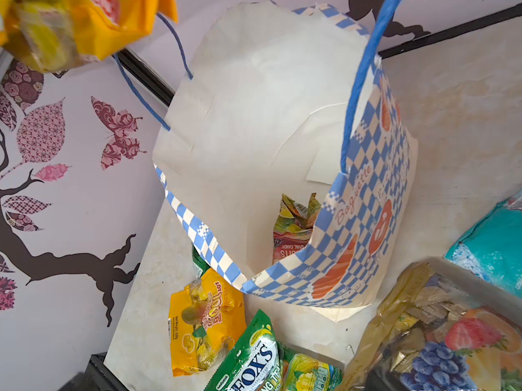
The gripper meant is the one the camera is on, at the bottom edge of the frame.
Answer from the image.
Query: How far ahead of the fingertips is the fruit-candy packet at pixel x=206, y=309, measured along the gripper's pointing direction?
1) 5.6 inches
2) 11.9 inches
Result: 2) 11.9 inches
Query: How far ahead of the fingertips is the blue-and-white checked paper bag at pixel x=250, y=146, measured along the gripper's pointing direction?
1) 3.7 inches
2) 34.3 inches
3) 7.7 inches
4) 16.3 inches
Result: 4) 16.3 inches
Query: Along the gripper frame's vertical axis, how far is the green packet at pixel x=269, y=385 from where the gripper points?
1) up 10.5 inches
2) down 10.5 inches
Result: 2) down 10.5 inches
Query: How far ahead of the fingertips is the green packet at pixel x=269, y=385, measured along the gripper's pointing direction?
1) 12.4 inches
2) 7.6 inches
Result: 2) 7.6 inches
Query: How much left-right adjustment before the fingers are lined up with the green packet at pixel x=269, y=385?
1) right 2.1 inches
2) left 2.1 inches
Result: 1) right 2.1 inches
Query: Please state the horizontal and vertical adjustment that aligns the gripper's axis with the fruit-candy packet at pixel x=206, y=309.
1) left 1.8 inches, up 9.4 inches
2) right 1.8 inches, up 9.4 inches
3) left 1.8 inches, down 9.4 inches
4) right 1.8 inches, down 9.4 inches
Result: 3) left 1.8 inches, down 9.4 inches
